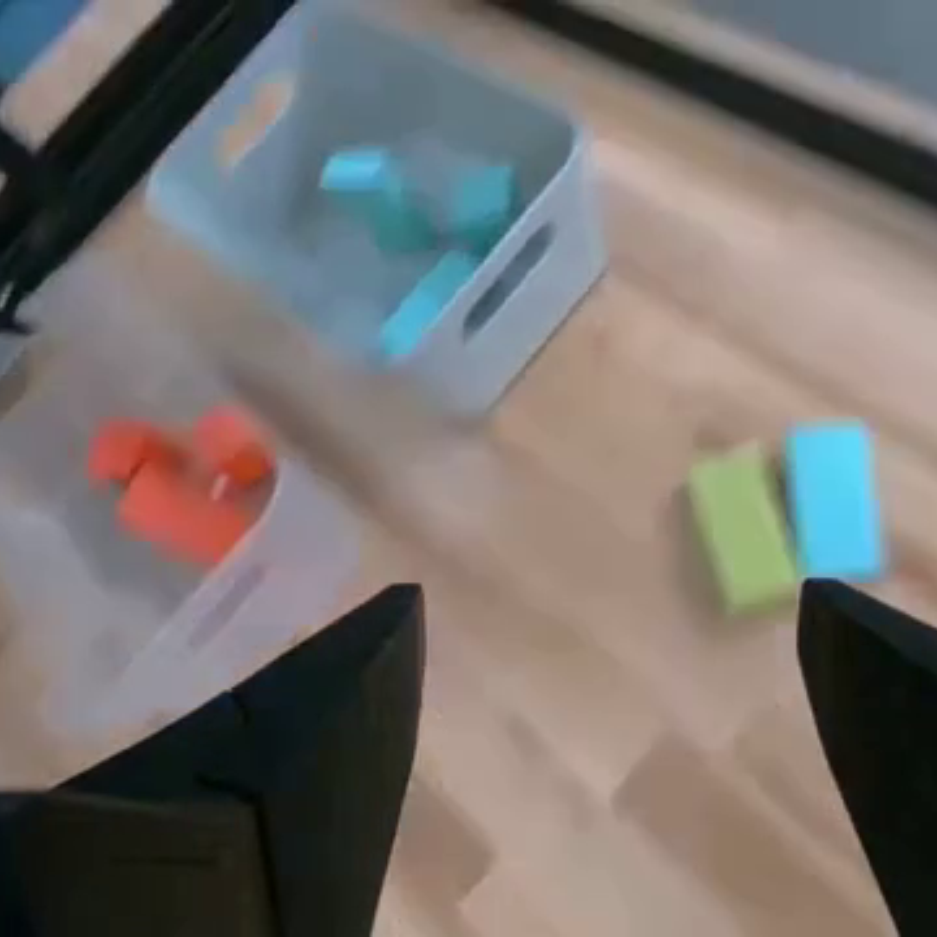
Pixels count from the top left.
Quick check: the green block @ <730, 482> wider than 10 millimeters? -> Yes
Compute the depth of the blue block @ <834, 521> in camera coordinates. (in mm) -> 319 millimeters
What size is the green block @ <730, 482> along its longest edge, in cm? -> 6.2 centimeters
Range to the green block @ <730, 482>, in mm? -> 337 millimeters
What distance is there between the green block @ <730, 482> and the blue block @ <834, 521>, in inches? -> 1.7 inches
